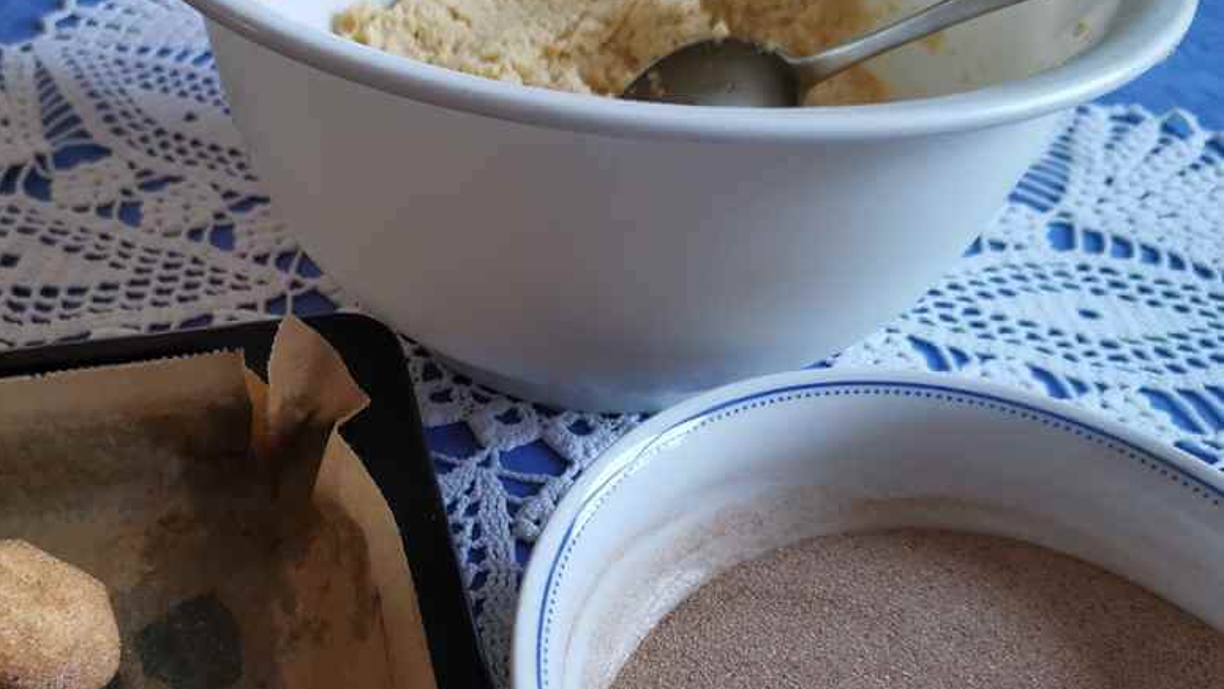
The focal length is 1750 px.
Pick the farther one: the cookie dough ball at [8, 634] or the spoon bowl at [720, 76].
The spoon bowl.
